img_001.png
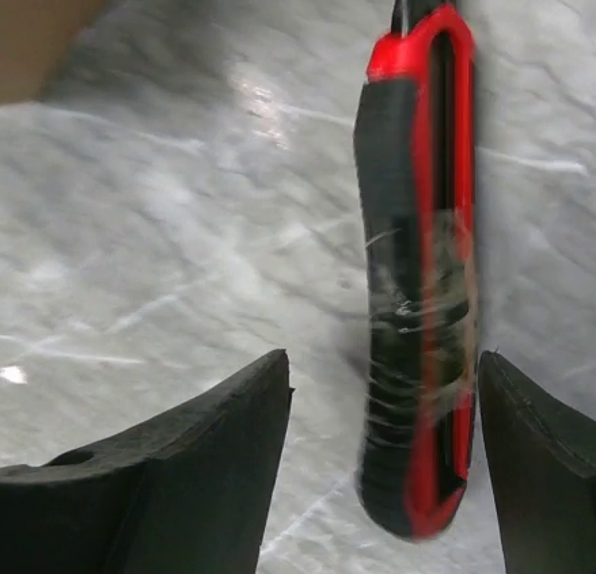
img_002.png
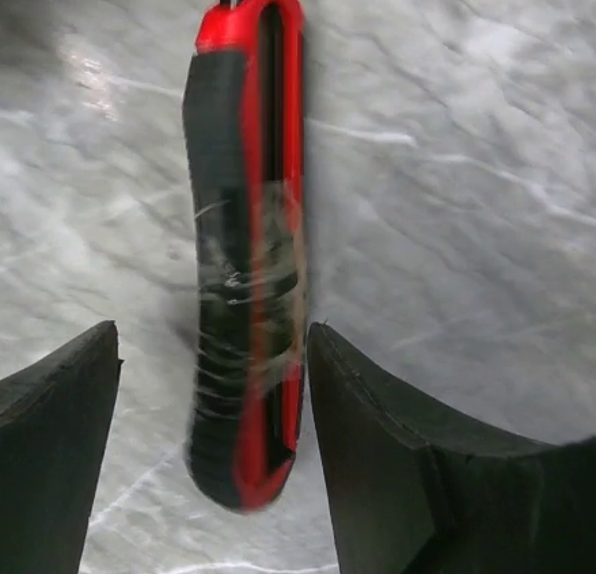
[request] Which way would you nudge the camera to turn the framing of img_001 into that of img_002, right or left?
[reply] Right
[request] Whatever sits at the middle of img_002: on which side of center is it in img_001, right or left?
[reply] Right
